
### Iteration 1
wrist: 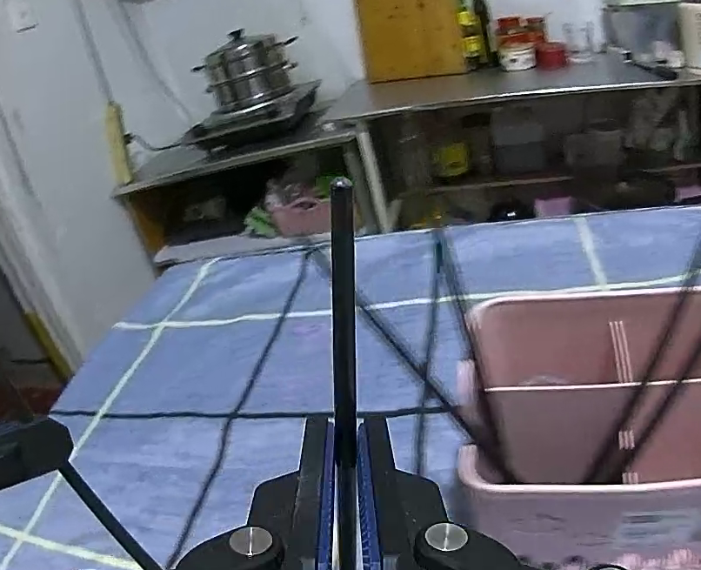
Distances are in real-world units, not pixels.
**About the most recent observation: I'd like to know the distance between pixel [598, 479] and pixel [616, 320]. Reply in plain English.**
approx 8 centimeters


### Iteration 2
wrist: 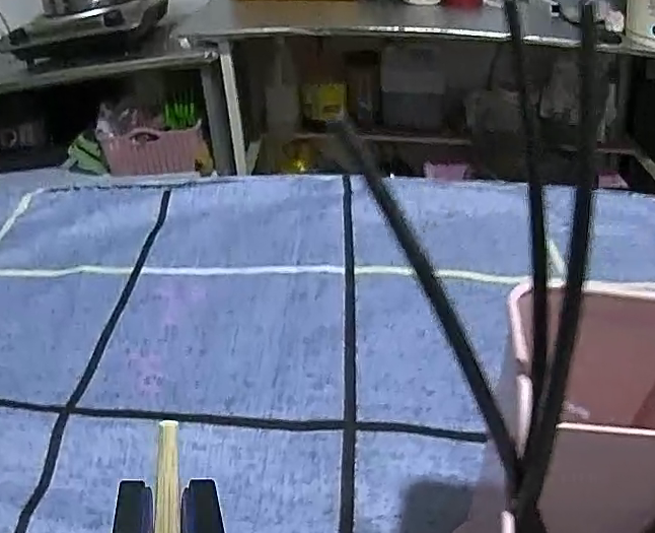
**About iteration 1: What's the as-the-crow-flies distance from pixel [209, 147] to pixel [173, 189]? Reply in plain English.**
Somewhere around 27 centimeters.

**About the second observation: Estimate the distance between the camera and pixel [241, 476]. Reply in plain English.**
Roughly 30 centimeters.

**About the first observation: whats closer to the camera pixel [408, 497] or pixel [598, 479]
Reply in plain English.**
Should be pixel [408, 497].

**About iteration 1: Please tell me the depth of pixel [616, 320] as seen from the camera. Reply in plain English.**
Maybe 25 centimeters.

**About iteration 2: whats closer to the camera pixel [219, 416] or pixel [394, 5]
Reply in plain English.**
Pixel [219, 416] is nearer the lens.

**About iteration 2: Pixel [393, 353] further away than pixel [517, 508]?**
yes

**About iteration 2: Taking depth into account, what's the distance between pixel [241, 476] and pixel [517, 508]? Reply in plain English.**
I get 18 centimeters.

